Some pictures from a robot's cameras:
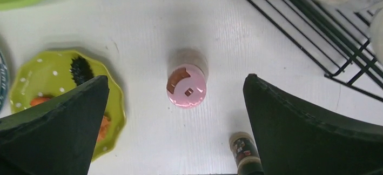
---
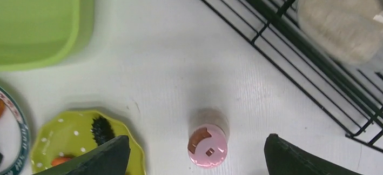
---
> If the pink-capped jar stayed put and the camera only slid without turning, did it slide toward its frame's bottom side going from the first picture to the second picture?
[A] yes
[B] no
B
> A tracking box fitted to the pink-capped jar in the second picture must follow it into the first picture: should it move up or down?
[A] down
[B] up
B
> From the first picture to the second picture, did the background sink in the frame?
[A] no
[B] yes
B
